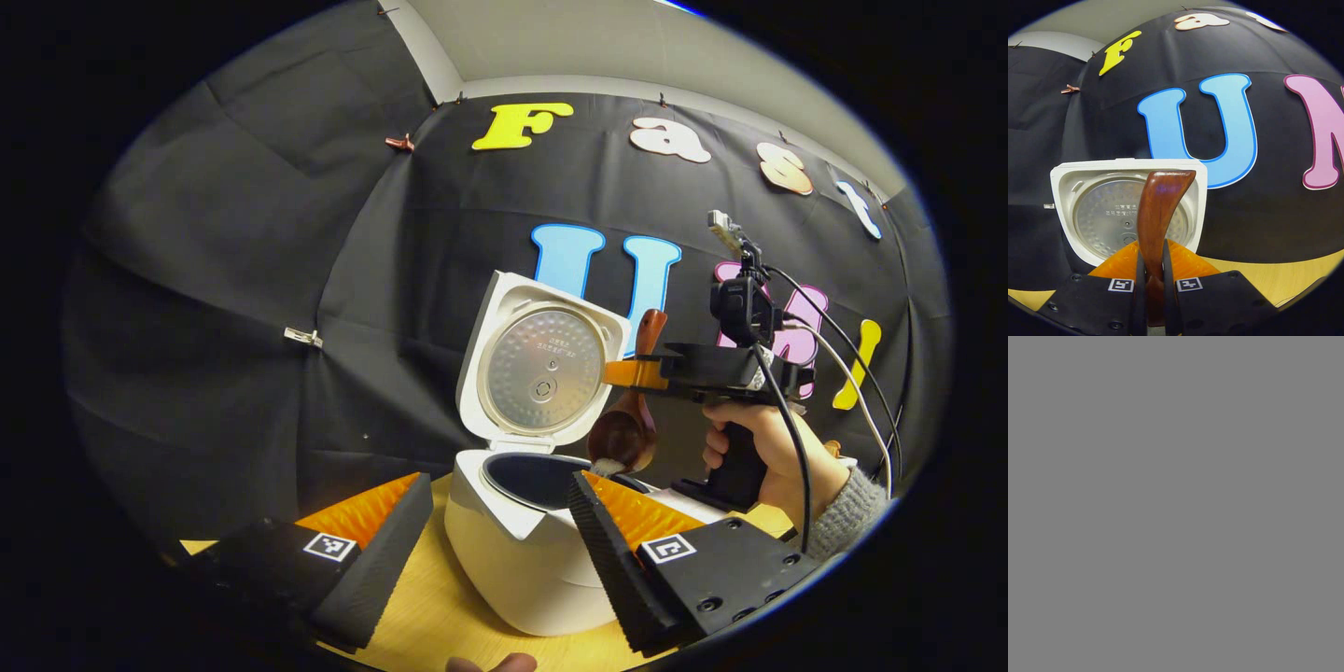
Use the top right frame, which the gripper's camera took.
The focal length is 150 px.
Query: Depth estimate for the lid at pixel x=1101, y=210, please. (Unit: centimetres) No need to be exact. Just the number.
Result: 18
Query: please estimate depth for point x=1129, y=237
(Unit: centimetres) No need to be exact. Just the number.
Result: 19
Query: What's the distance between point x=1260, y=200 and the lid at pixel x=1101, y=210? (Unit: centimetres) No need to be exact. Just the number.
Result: 34
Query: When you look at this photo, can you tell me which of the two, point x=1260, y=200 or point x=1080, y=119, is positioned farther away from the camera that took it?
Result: point x=1080, y=119
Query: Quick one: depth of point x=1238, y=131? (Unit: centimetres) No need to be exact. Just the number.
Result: 31
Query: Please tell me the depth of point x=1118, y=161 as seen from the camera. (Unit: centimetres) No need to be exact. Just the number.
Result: 17
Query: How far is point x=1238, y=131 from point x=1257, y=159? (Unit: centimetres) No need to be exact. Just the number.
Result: 8
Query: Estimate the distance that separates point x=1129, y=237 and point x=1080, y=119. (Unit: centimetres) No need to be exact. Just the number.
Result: 65
